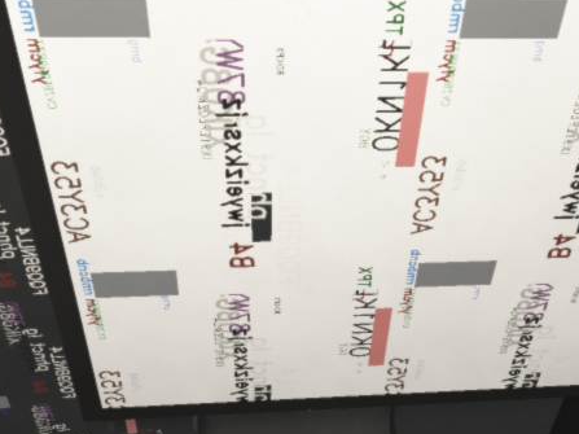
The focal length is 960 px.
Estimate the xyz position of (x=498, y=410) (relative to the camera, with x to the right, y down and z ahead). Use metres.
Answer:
(0.123, 0.114, 0.558)

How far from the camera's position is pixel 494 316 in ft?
1.23

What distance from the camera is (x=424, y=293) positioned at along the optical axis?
360 mm

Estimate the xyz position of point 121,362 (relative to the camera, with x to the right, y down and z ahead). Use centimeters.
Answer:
(-6.5, 5.7, 38.3)

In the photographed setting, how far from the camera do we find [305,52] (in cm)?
27.3

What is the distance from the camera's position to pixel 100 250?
33.3 centimetres

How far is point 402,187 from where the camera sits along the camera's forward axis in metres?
0.32

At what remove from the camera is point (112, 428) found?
1.545 ft

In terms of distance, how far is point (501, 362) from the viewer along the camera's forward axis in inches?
15.69

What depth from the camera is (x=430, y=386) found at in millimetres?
410

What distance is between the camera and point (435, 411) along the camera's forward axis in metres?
0.56

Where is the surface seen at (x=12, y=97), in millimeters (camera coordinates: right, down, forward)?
(-79, -34, 282)
